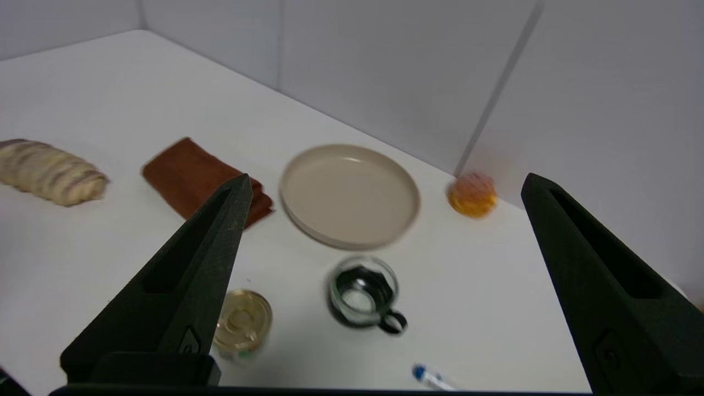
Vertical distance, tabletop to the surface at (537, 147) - 0.117 m
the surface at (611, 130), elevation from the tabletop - 0.184 m
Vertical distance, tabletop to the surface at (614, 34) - 0.290 m
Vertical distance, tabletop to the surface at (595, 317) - 0.317 m
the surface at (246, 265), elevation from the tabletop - 0.000 m
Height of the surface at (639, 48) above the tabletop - 0.285 m
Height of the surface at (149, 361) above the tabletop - 0.316 m
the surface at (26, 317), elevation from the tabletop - 0.000 m
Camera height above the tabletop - 0.384 m
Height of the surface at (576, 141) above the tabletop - 0.149 m
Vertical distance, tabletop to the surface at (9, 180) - 0.024 m
